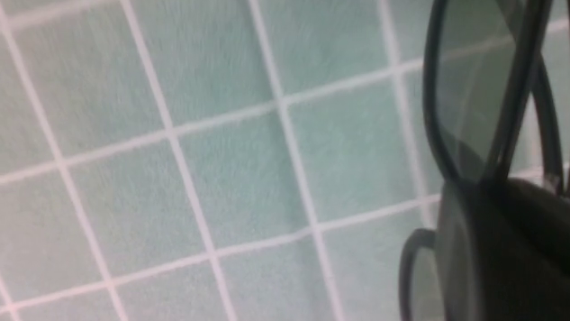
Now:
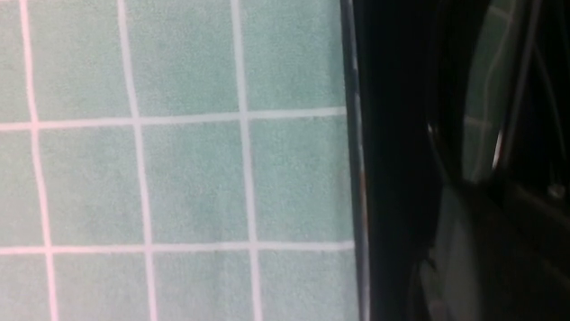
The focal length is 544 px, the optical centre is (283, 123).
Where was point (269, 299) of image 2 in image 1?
out of view
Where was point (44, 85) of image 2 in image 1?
out of view
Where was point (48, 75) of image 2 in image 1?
out of view
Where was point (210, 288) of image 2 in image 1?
out of view
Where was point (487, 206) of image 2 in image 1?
on the gripper
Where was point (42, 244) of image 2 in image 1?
out of view
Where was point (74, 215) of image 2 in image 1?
out of view
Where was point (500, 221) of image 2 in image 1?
on the gripper
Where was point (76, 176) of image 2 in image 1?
out of view
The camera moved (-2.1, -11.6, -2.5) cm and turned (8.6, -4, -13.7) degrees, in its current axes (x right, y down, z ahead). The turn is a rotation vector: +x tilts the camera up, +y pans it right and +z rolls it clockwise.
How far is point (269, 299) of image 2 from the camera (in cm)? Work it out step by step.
Same point in image 1: out of view, so can't triangulate
Depth by eye ≈ 21.3 cm
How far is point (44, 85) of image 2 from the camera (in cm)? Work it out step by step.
Same point in image 1: out of view, so can't triangulate
Depth by eye ≈ 21.3 cm
